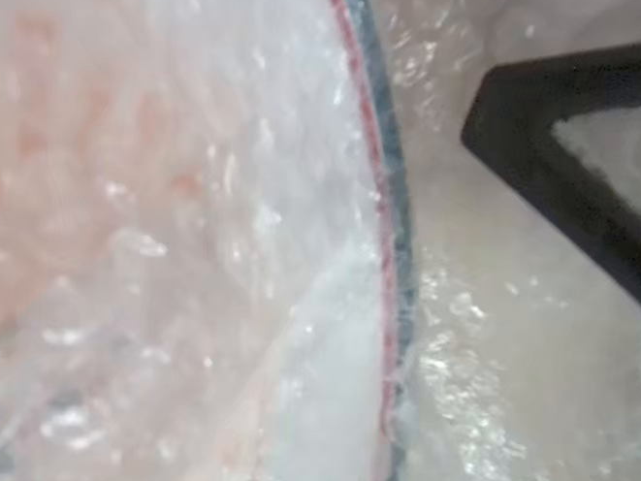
closer to viewer the spot at [33, 1] vs the spot at [580, 172]: spot at [33, 1]
closer to viewer the spot at [106, 127] vs the spot at [621, 82]: spot at [106, 127]
range to the spot at [584, 104] (cm): 14.5
the spot at [350, 389] depth value (cm): 14.1
the spot at [560, 144] distance to camera (cm): 14.5
Euclidean distance the spot at [33, 1] to the spot at [106, 127] (cm): 1.7
